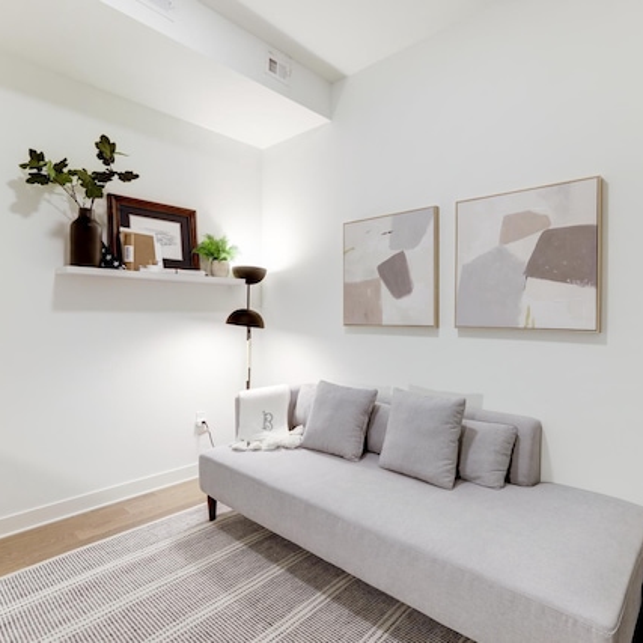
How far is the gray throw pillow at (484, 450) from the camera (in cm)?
207.2
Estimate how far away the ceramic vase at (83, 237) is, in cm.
250.4
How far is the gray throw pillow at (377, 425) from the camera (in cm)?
249.8
